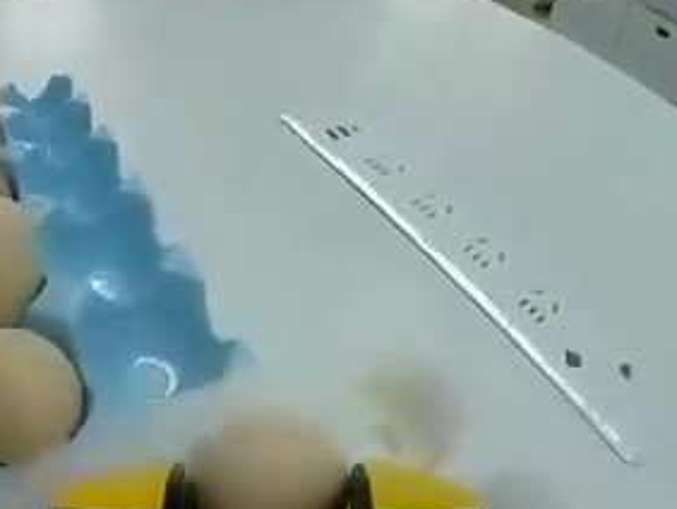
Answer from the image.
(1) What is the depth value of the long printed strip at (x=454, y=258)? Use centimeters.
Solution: The long printed strip at (x=454, y=258) sits about 25.8 cm away.
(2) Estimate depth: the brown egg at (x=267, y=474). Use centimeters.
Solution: 10.1 cm or so.
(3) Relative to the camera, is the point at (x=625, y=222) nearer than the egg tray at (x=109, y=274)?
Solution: no
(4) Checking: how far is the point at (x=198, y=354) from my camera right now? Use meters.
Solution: I'd say 0.157 m.
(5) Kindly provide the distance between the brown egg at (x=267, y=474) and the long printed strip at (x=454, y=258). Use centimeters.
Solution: The distance is about 18.0 cm.
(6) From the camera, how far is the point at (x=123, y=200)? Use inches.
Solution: Somewhere near 7.7 in.
